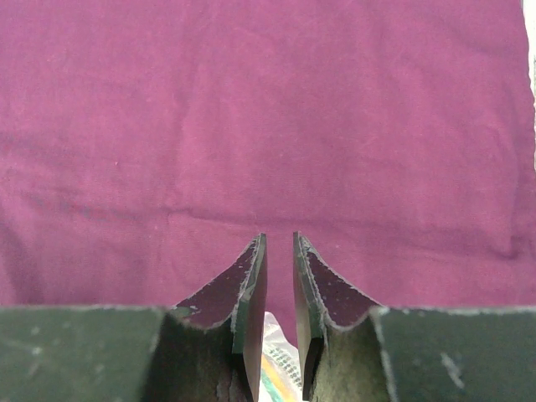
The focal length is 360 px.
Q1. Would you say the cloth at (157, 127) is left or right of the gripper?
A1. Left.

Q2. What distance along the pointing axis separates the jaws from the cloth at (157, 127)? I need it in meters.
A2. Roughly 0.144 m.

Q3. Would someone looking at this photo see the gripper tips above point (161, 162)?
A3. No.

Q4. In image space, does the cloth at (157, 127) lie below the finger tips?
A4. No.

